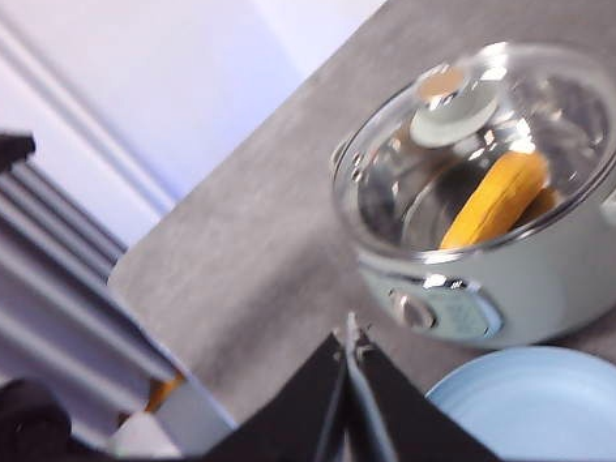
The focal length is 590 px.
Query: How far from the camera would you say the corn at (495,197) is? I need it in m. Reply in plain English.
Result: From where the picture was taken, the corn at (495,197) is about 0.477 m away.
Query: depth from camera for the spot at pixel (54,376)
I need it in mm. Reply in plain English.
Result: The z-distance from the camera to the spot at pixel (54,376) is 1677 mm.
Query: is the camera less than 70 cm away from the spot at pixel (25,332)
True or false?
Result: False.
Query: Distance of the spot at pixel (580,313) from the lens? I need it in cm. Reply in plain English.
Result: From where the picture was taken, the spot at pixel (580,313) is about 41.7 cm away.
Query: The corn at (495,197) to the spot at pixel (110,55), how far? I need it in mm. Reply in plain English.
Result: distance from the corn at (495,197) to the spot at pixel (110,55) is roughly 1253 mm
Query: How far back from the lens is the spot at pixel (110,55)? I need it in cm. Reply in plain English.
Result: In this image, the depth of the spot at pixel (110,55) is roughly 148.1 cm.
